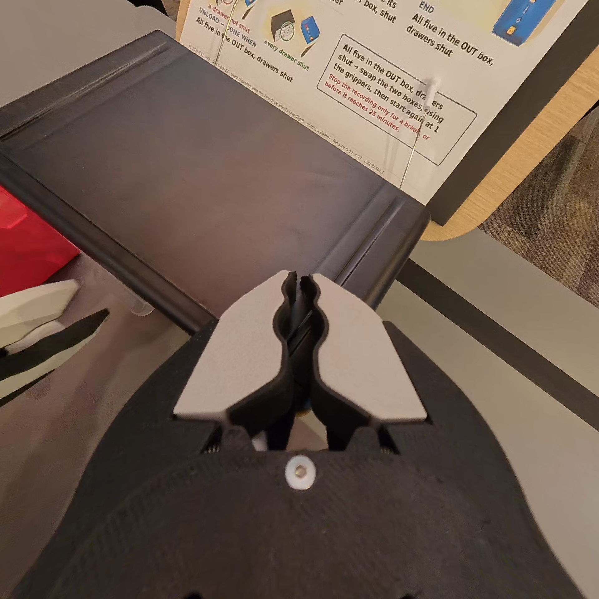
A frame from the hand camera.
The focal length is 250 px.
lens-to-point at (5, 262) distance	27.4 centimeters.
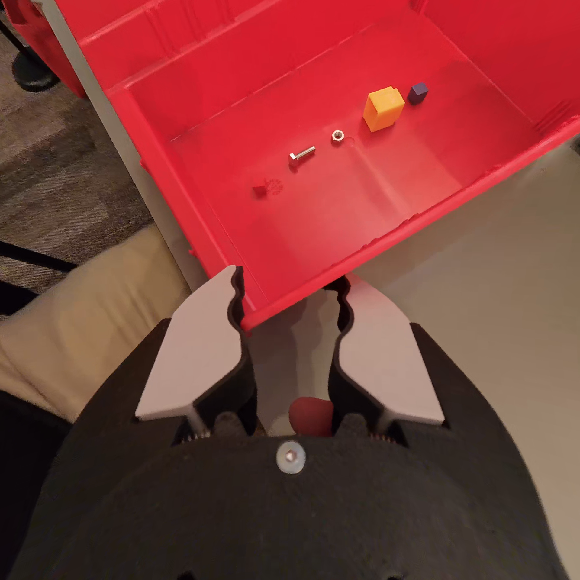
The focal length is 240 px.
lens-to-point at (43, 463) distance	17.4 centimeters.
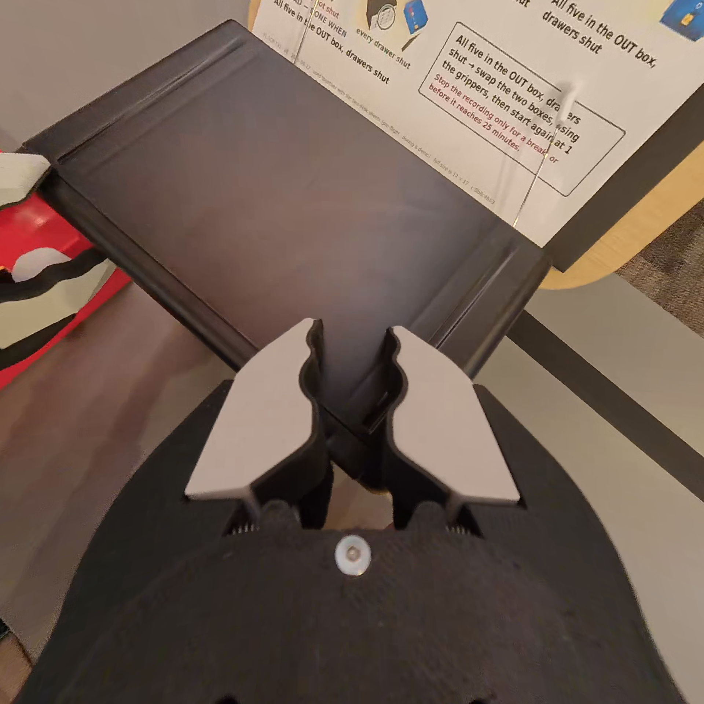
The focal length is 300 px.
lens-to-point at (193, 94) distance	17.2 centimeters.
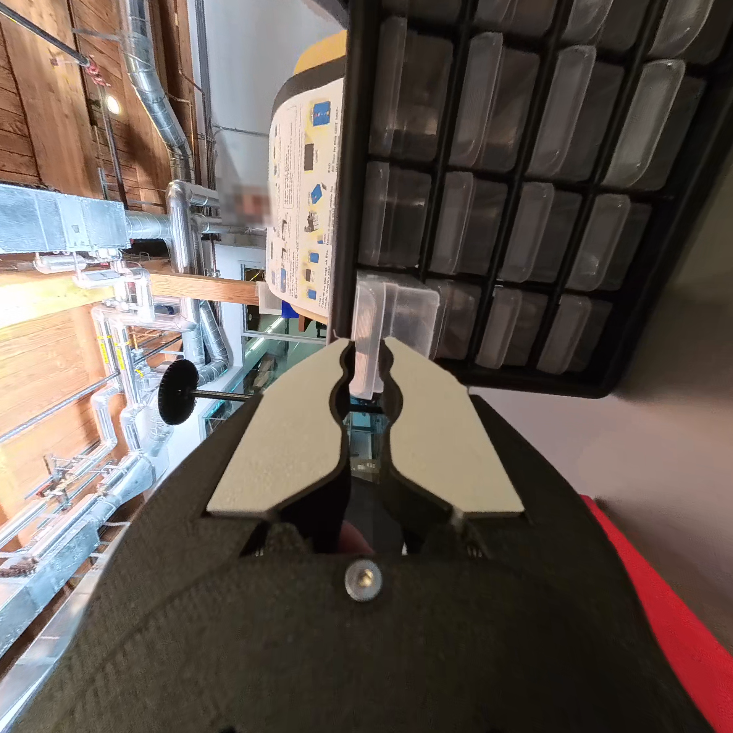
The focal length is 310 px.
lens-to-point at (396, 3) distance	14.7 centimeters.
